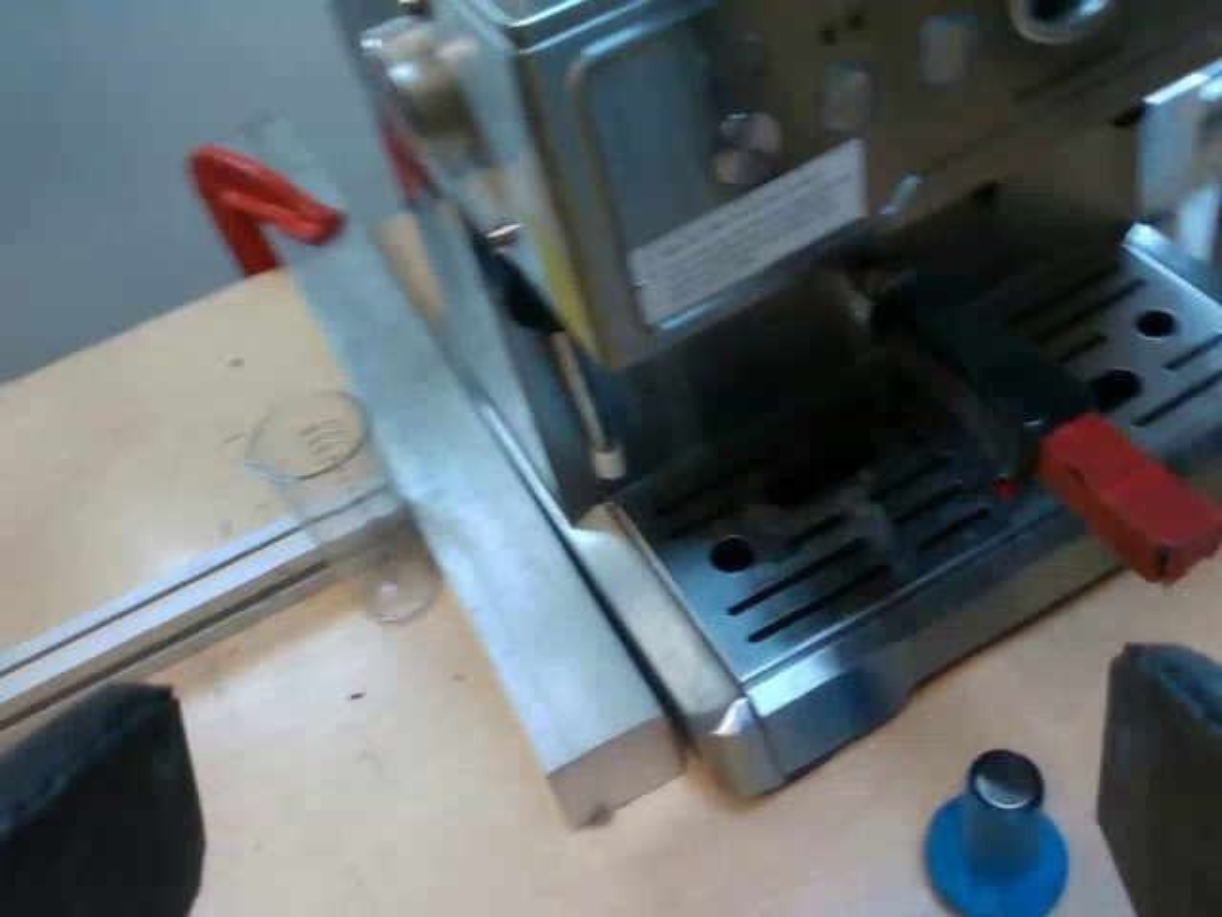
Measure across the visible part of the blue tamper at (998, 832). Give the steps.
Real span ≈ 4.7 cm
Edge pixels: (927, 832), (1060, 832)
Apparent span = 1060 - 927 = 133 px
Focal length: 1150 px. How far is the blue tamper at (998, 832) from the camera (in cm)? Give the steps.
Distance from the camera = focal length · real span / apparent span = 1150 · 4.7 / 133 = 40.6 cm
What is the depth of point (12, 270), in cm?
95.1
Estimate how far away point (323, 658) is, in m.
0.556
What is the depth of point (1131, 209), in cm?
55.3
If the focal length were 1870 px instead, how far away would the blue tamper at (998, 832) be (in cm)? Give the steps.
Distance from the camera = focal length · real span / apparent span = 1870 · 4.7 / 133 = 66.1 cm
